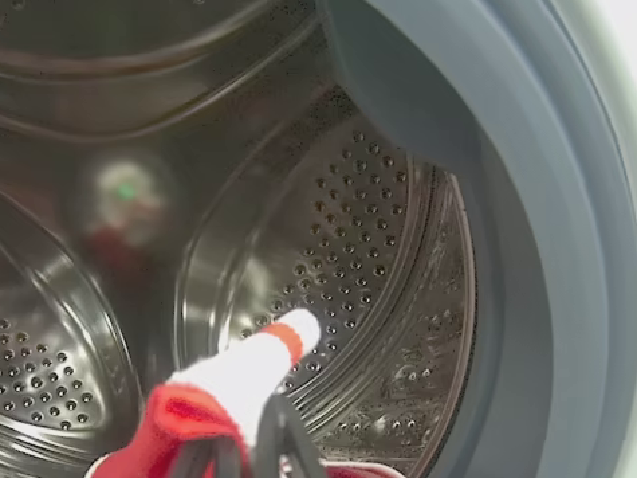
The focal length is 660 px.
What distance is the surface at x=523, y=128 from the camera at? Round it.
Roughly 15 centimeters from the viewpoint.
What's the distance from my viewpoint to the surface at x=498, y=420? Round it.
The depth is 20 centimeters.
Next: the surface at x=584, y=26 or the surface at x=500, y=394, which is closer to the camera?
The surface at x=584, y=26 is the nearer one.
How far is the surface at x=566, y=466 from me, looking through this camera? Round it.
I'd say 18 centimeters.
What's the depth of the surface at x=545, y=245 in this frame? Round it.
It's 17 centimeters away.
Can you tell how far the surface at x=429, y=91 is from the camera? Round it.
The surface at x=429, y=91 sits about 16 centimeters away.
